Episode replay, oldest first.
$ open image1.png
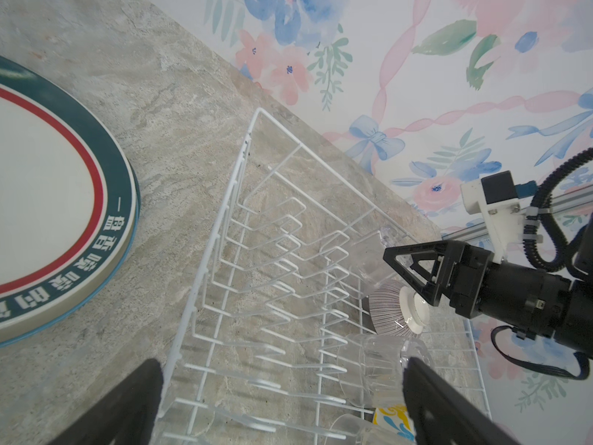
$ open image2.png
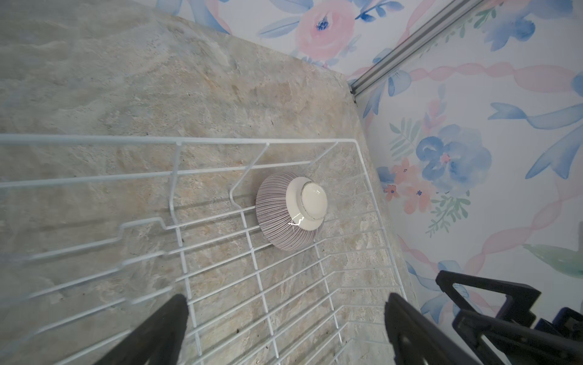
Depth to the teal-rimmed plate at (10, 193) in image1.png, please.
About 17.3 cm.
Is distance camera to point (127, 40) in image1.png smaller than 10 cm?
no
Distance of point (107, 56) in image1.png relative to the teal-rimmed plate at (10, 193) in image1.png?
It's about 21.1 cm.
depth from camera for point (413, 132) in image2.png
Point (413, 132) in image2.png sits about 54.8 cm away.
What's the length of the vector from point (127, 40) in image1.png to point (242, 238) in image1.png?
Estimated: 28.9 cm.
